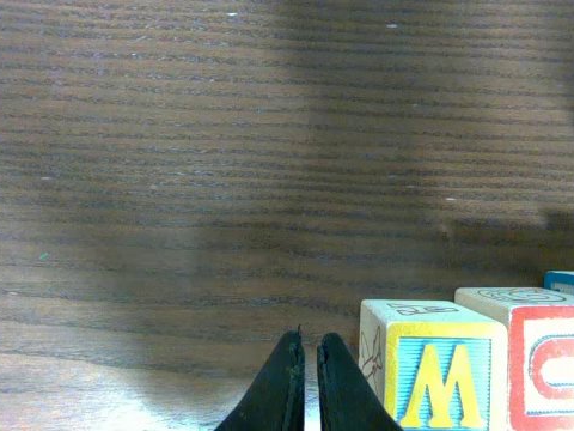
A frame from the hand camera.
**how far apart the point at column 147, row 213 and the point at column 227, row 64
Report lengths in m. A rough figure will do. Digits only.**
0.05

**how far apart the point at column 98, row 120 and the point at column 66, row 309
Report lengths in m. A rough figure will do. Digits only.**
0.06

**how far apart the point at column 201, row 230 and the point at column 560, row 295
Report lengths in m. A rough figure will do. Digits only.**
0.10

